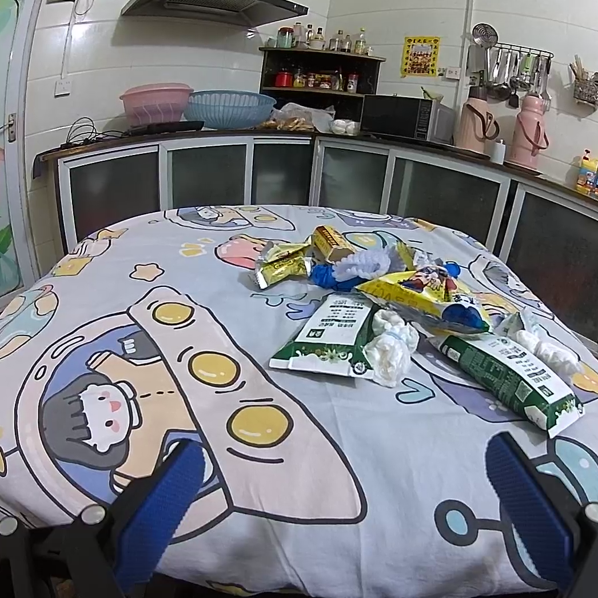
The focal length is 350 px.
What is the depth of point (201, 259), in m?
0.484
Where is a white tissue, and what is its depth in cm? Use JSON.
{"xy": [390, 351], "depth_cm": 30.4}
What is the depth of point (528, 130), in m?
1.331
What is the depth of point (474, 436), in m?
0.258
